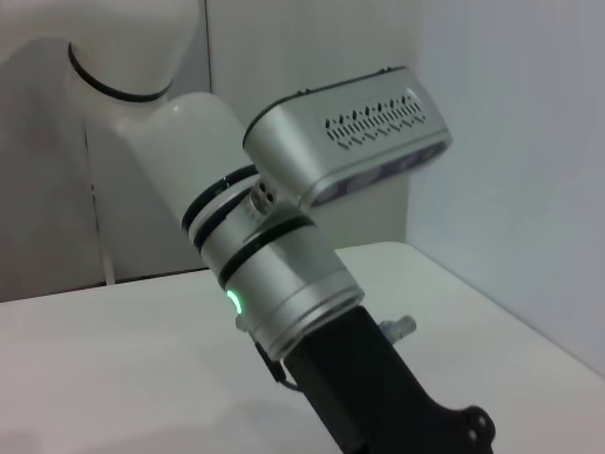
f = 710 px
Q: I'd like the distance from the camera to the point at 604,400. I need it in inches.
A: Estimated at 22.3 in.
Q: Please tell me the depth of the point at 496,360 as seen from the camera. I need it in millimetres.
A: About 620 mm.
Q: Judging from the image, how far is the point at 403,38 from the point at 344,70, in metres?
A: Straight line: 0.201 m.
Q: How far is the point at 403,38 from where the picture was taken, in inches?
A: Maybe 43.7 in.
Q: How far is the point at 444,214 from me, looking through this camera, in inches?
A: About 30.8 in from the camera.
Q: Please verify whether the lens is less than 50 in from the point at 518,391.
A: yes
